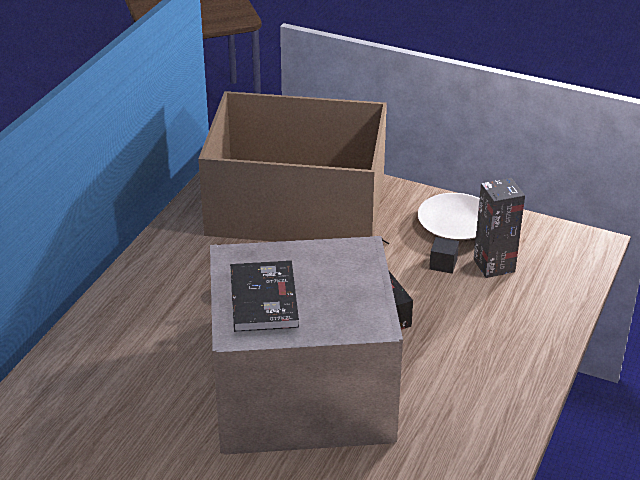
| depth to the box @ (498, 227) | 2.65 meters |
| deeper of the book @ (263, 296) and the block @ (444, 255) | the block |
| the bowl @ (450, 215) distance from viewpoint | 2.91 meters |
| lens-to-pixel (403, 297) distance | 2.56 meters |
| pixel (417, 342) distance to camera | 2.56 meters |
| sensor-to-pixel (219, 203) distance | 2.79 meters |
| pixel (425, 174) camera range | 3.42 meters |
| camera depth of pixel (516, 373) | 2.49 meters |
